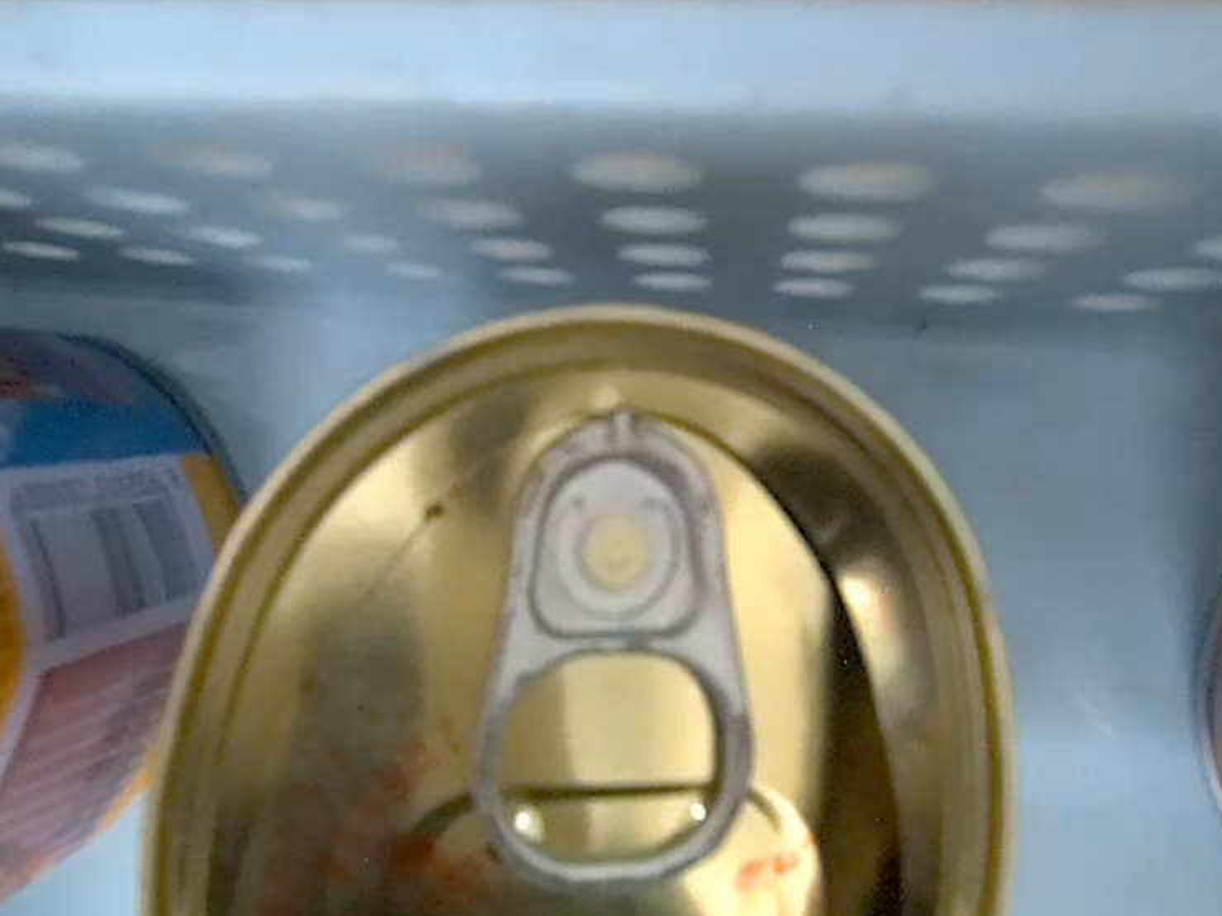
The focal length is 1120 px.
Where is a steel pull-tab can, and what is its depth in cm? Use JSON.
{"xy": [615, 584], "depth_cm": 7.9}
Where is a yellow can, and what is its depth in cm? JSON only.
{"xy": [582, 749], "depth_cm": 7.9}
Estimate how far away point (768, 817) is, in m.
0.079
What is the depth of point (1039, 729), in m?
0.143
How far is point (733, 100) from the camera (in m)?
0.060
